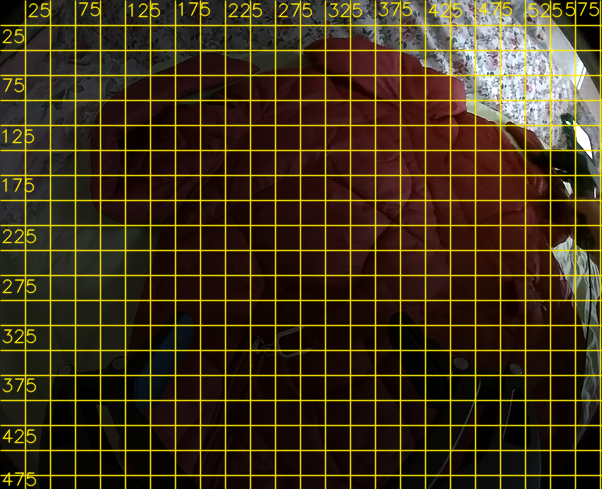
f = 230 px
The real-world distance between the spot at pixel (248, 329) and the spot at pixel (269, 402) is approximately 47 millimeters.
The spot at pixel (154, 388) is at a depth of 63 millimeters.
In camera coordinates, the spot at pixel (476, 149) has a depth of 221 millimeters.
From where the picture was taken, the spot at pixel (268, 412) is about 109 millimeters away.
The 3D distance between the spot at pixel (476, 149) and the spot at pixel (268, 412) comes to 370 millimeters.
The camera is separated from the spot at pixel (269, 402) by 113 millimeters.
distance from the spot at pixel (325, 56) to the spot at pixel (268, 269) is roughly 276 millimeters
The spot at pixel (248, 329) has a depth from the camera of 134 millimeters.
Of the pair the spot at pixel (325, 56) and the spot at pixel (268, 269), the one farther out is the spot at pixel (325, 56).
